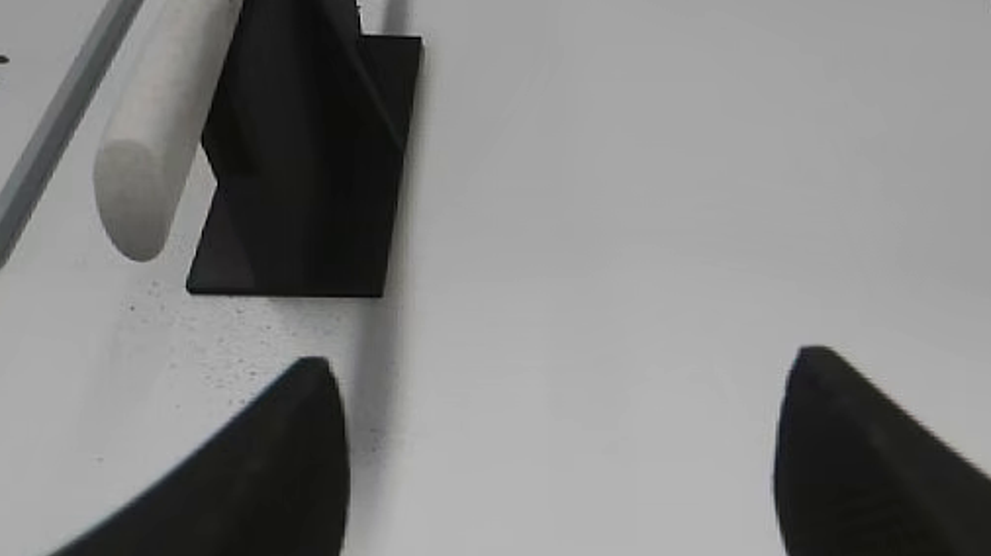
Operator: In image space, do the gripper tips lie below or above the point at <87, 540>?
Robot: Above.
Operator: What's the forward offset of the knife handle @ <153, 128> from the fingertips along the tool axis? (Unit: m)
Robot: 0.139 m.
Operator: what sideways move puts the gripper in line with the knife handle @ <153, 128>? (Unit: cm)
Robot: 10.3 cm to the left.
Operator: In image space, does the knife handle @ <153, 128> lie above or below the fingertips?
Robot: Above.
